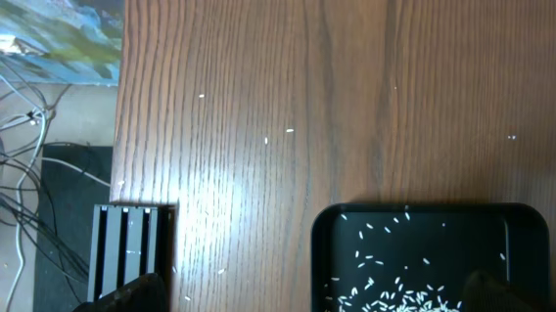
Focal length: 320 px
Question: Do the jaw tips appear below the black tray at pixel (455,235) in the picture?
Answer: Yes.

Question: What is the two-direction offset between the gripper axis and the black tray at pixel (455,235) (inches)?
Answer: Move the gripper 5.0 in to the right and 4.0 in down.

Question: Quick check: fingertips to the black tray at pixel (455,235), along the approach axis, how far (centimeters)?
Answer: 16.4 cm more.

